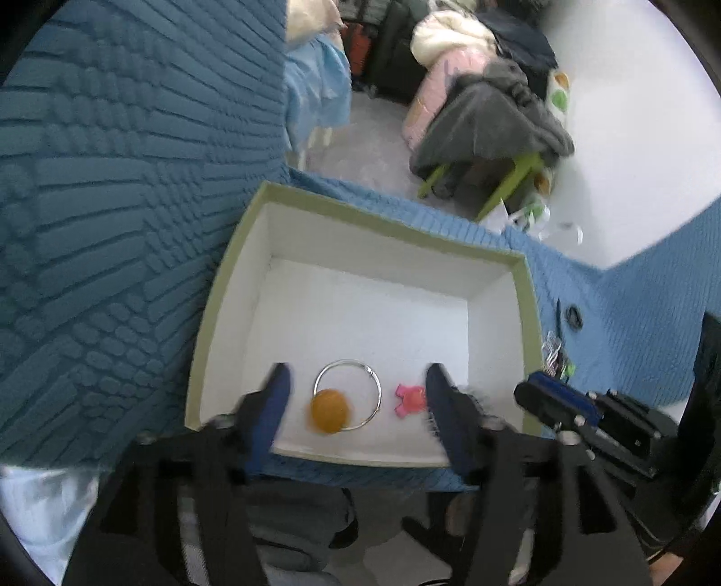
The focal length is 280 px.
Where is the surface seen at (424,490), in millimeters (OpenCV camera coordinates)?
(67, 193, 222)

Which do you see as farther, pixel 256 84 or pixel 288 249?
pixel 288 249

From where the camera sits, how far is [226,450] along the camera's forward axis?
64 mm

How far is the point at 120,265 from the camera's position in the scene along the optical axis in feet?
0.276

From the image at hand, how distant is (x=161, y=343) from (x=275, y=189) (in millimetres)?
136

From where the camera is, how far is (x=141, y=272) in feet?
0.327

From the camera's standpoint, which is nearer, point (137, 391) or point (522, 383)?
point (137, 391)

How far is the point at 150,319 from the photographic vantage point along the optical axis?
4.29 inches

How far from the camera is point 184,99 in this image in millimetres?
94

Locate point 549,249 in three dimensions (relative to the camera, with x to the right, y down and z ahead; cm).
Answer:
(37.2, -9.3, 43.5)

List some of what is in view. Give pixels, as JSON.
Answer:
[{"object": "thin silver metal ring", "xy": [348, 396]}]

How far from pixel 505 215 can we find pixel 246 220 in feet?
2.216

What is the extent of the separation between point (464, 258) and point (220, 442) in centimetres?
22.9

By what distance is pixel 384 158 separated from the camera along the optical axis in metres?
1.047

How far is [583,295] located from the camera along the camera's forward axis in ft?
1.405

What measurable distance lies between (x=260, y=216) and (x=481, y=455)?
0.205 meters

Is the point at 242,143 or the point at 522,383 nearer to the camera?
the point at 522,383

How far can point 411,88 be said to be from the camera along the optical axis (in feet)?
3.818
